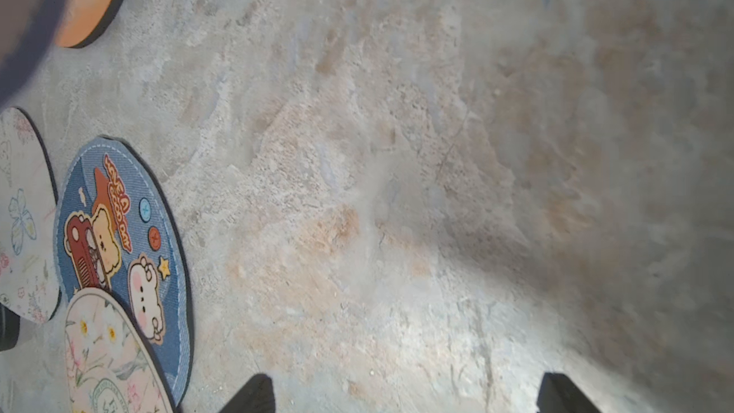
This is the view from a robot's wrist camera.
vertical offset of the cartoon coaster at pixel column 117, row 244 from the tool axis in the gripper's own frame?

Down by 6.7 centimeters

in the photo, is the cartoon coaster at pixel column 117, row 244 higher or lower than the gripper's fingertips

Higher

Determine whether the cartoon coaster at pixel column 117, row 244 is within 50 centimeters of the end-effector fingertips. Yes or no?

Yes

